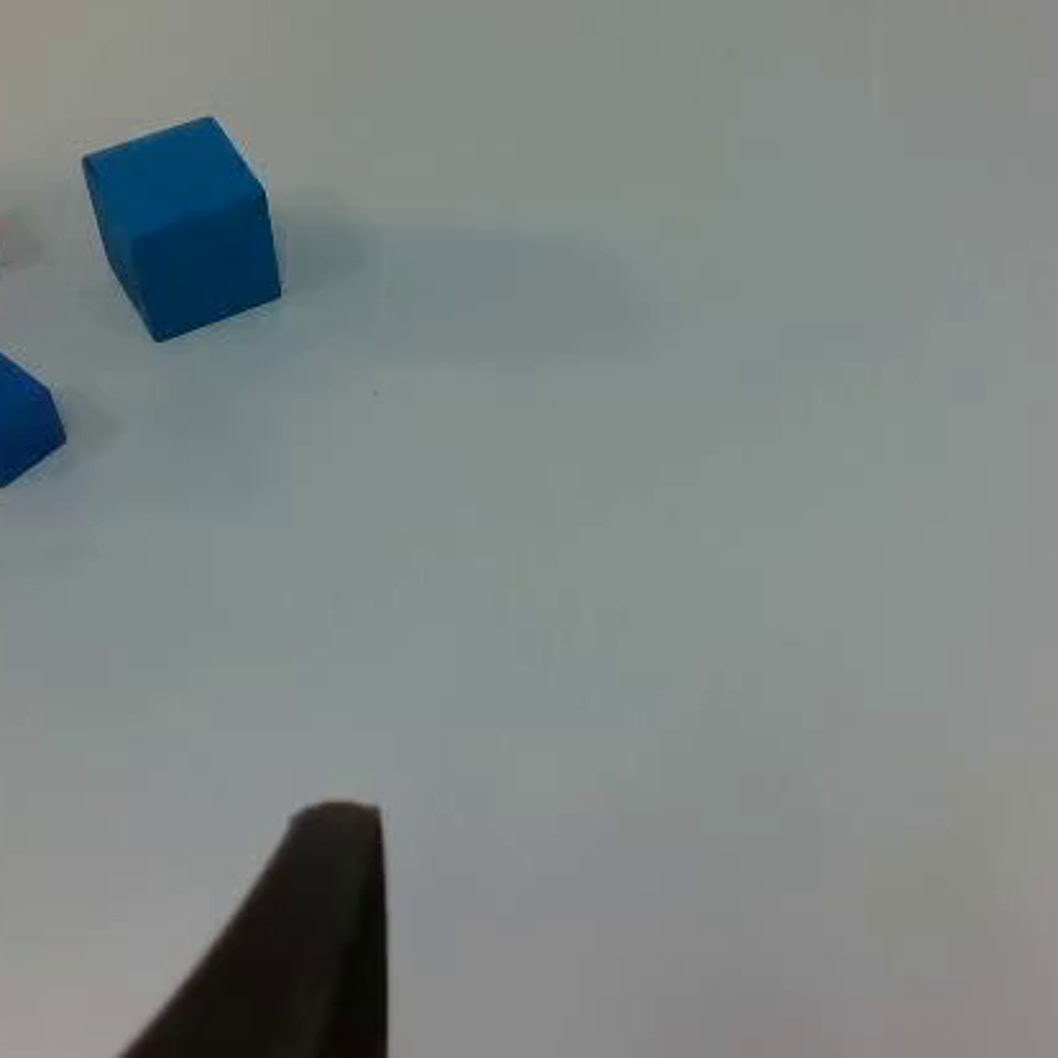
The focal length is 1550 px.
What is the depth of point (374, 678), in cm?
45.7
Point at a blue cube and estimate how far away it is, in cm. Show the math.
Pixel: (185, 226)
Edges: (155, 133), (216, 317)
Span in the image = √((216 - 155)² + (317 - 133)²) = 194 px
Real span ≈ 6.6 cm
Depth = focal length × real span / span in the image = 1550 × 6.6 / 194 = 52.7 cm
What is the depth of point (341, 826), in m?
0.112
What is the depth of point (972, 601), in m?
0.470
